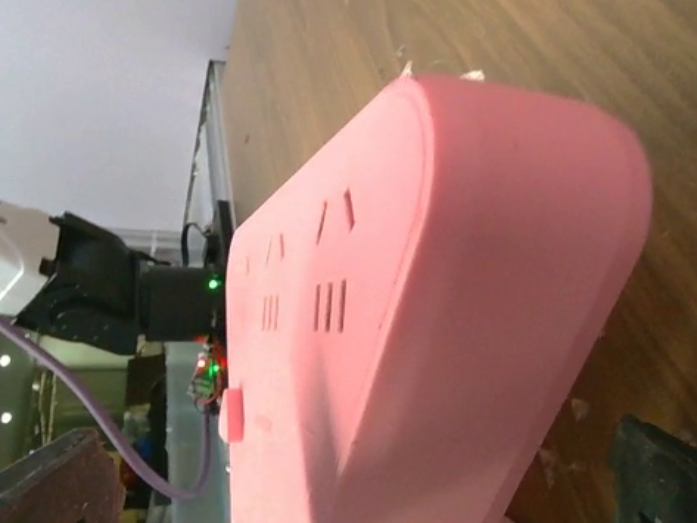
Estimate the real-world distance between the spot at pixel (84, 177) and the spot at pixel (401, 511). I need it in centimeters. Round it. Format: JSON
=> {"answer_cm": 75}
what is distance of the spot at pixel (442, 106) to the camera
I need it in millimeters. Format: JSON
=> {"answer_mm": 68}
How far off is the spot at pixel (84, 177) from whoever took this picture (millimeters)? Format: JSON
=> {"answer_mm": 739}
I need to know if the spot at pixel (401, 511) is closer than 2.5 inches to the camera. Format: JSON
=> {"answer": false}
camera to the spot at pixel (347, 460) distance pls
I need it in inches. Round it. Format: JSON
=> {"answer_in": 3}
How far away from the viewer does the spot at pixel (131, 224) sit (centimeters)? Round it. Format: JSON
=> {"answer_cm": 82}
